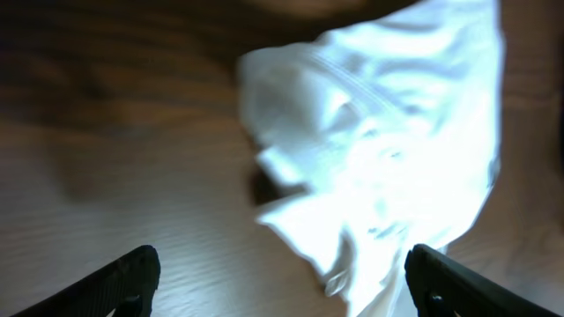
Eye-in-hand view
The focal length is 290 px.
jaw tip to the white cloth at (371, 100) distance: 100 millimeters
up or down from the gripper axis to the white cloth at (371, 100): up
